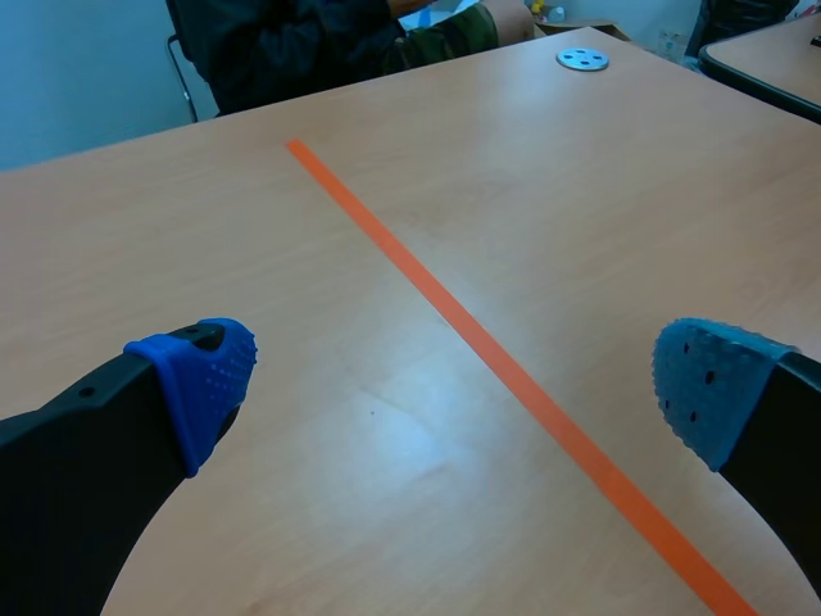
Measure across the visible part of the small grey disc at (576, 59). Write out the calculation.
True size ≈ 7.3 cm
Edge pixels: (557, 59), (608, 59)
Size in the image = 608 − 557 = 51 px
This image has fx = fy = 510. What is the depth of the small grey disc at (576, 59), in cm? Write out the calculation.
Distance from the camera = focal length × true size ÷ size in the image = 510 × 7.3 ÷ 51 = 73.0 cm
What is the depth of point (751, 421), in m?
0.081
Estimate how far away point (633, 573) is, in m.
0.270
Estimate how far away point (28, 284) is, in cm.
40.0
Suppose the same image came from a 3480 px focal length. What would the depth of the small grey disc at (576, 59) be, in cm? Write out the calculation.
Distance from the camera = focal length × true size ÷ size in the image = 3480 × 7.3 ÷ 51 = 498.1 cm
